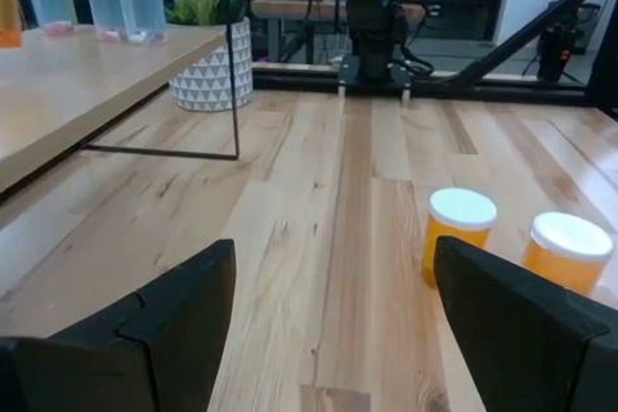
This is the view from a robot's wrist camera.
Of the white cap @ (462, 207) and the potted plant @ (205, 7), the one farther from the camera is the potted plant.
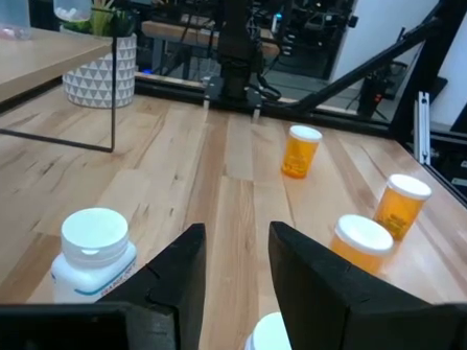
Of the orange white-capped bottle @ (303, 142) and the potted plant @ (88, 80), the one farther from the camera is the potted plant.
